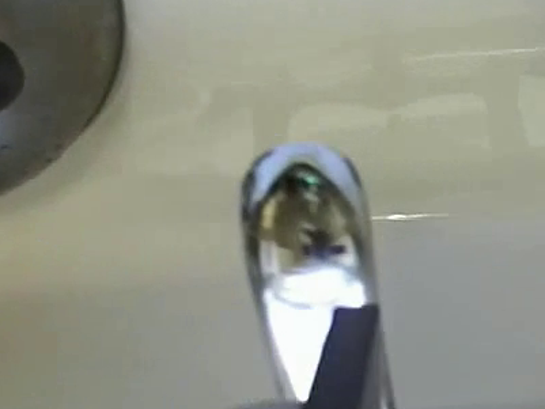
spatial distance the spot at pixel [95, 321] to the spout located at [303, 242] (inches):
16.4
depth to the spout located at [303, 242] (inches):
8.4
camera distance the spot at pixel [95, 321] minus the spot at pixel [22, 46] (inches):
4.3
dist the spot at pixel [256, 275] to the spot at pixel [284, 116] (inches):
15.1
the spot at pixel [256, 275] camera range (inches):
8.5
